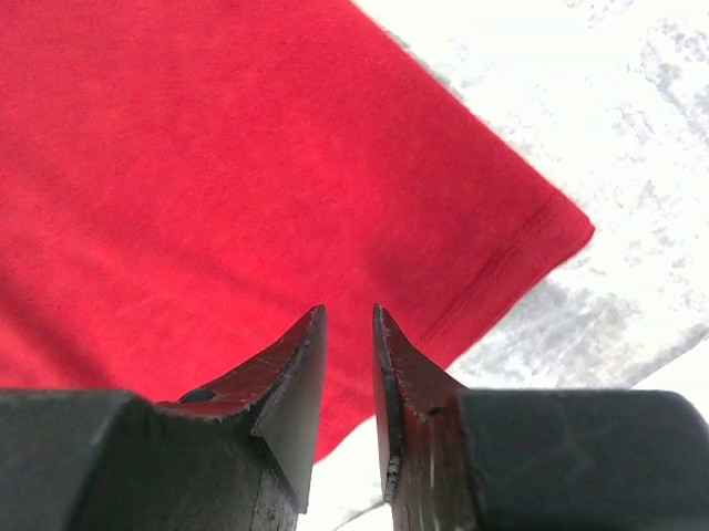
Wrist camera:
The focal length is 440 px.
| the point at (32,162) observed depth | 15 centimeters |
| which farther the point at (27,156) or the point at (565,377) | the point at (565,377) |
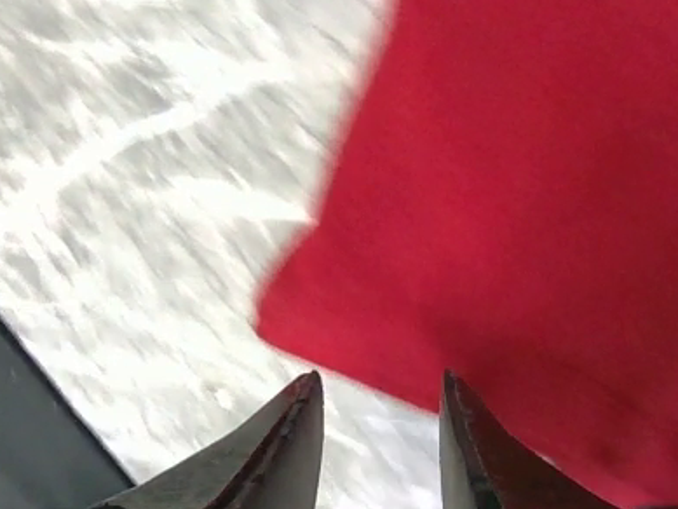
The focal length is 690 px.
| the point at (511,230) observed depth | 16 centimeters |
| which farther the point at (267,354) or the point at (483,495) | the point at (267,354) |
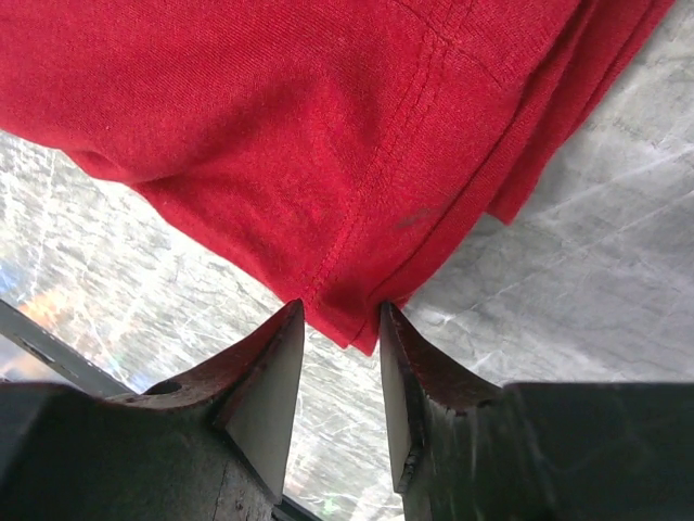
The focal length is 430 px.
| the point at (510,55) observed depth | 8 centimeters |
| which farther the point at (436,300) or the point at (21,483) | the point at (436,300) |
